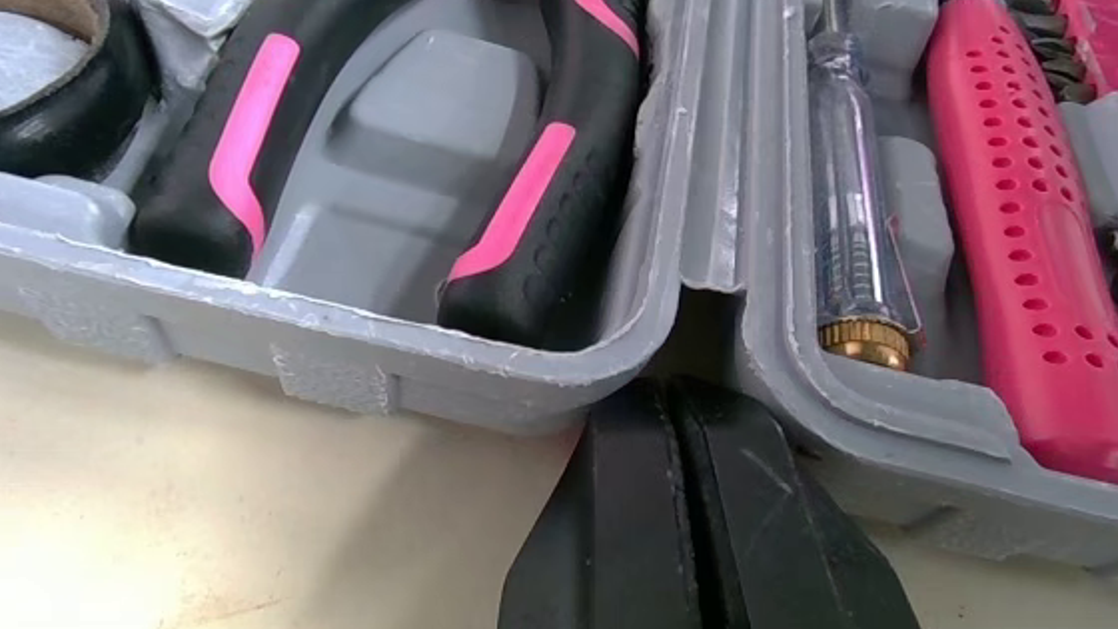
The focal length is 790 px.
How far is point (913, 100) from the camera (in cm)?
14.1
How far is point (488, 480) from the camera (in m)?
0.091
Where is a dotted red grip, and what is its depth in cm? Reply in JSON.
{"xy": [1063, 372], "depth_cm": 9.7}
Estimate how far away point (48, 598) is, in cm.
7.9
